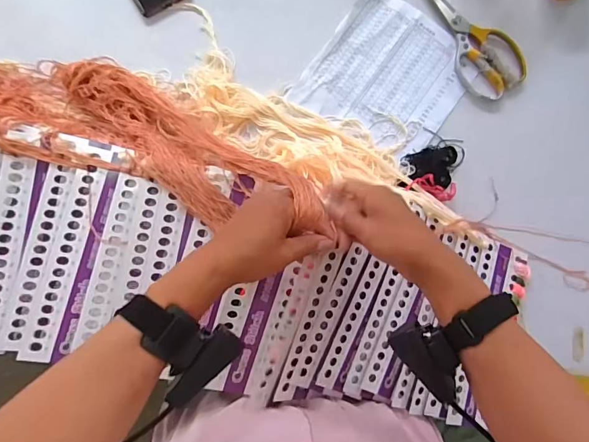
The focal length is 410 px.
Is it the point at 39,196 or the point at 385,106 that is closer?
the point at 39,196

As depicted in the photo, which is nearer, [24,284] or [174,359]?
[174,359]

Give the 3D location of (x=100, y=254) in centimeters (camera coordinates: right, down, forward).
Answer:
(-21.3, 3.6, 50.1)

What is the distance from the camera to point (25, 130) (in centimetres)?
51.1

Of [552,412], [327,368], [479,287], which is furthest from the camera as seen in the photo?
[327,368]

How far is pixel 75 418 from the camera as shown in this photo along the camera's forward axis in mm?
281

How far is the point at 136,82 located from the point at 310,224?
335mm

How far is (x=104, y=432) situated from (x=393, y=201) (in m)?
0.287

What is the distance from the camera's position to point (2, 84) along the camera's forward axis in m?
0.608

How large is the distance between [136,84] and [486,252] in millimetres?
518

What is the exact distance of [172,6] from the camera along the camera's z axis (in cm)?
60.6

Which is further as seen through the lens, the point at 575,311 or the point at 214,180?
the point at 575,311

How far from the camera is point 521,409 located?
30.1 cm

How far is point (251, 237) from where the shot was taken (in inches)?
14.36

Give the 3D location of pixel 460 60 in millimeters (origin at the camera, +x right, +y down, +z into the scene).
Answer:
(247, -239, 573)

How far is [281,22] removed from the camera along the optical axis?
0.629 meters

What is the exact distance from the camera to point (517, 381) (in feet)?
0.999

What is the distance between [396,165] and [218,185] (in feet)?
0.820

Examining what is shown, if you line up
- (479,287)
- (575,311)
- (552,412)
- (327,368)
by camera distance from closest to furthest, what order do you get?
(552,412)
(479,287)
(327,368)
(575,311)

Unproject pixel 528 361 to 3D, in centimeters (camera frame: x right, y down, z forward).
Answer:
(18.2, 10.9, 30.4)

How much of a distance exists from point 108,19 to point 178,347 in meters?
0.498

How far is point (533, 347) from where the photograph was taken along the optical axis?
0.309 meters

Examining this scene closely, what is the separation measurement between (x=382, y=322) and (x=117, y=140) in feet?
1.334
